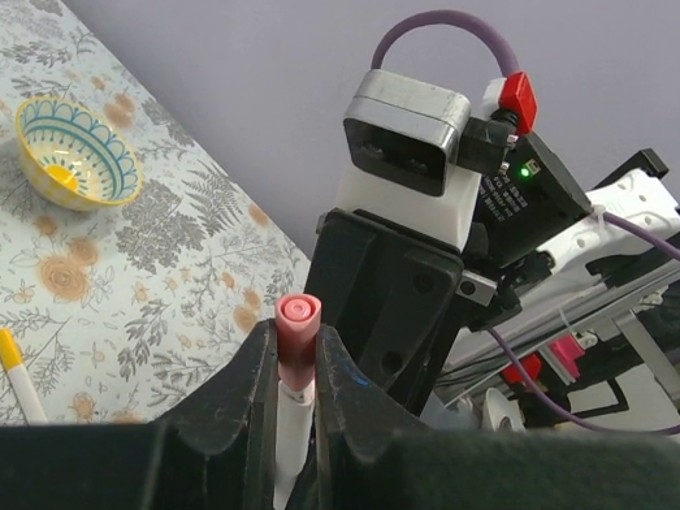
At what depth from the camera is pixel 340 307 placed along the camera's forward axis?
207mm

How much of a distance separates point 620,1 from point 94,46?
67.0 cm

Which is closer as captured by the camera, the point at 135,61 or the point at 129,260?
the point at 129,260

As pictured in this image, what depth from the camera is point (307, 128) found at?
76.4 centimetres

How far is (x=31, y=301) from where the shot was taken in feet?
1.271

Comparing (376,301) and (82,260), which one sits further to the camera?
(82,260)

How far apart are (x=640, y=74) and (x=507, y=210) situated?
1.761 ft

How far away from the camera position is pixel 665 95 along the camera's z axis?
675 millimetres

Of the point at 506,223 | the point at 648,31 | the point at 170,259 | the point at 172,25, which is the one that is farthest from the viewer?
the point at 172,25

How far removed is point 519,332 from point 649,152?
16.58 inches

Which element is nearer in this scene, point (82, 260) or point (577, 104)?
point (82, 260)

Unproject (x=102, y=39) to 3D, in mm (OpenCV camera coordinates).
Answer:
(-354, -321, 740)

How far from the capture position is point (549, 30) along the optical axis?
2.180 feet

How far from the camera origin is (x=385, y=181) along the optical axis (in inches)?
8.58

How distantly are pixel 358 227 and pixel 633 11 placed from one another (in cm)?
61.8

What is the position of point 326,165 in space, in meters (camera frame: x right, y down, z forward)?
(-0.021, -0.135, 0.784)

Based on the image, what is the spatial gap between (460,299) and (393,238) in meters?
0.039

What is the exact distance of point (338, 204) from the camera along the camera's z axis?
0.231m

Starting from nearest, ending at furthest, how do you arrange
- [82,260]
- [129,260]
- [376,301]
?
[376,301], [82,260], [129,260]

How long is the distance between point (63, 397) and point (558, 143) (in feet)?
2.186

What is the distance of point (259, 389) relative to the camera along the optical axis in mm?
93

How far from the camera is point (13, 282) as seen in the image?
15.11 inches

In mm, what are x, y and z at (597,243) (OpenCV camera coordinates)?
(202, -8, 415)
